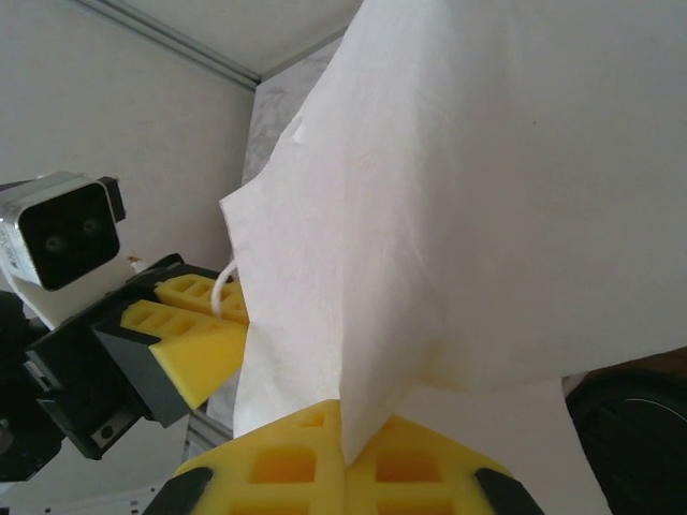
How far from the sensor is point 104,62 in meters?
0.77

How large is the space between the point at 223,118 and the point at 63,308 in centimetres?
81.8

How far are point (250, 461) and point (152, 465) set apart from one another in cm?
93.5

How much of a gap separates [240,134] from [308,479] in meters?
0.98

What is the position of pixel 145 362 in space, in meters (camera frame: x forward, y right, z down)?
(0.175, -0.082, 0.042)

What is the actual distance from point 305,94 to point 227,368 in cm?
68.9

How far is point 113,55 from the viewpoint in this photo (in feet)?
2.57

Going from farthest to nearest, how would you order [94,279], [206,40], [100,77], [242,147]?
[242,147], [206,40], [100,77], [94,279]

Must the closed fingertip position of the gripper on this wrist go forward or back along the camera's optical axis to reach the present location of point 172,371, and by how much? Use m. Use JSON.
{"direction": "forward", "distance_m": 0.076}

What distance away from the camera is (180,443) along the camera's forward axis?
2.883 feet

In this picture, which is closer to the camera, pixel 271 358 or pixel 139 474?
pixel 271 358

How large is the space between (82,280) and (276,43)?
0.75 meters

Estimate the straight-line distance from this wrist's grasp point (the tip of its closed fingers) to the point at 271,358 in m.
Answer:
0.04

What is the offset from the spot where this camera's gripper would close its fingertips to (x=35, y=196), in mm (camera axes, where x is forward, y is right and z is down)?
(84, -131, -63)

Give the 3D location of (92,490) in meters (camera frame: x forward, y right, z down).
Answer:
(0.759, -0.455, 0.417)

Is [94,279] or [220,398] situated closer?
[94,279]

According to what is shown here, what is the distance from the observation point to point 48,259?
7.17 inches

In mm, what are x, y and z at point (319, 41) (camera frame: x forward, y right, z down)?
(783, -45, -410)

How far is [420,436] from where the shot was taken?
0.242 feet

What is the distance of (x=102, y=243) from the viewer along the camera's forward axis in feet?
0.66

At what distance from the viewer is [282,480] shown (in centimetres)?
7.1

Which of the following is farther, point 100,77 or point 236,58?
point 236,58

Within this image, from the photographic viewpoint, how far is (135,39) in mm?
809

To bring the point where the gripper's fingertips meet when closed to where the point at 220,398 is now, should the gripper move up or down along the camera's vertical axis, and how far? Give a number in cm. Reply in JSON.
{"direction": "down", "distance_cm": 22.9}

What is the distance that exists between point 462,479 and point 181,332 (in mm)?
147

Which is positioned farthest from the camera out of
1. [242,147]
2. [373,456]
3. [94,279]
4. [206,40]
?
[242,147]

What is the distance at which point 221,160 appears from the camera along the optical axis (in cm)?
93.1
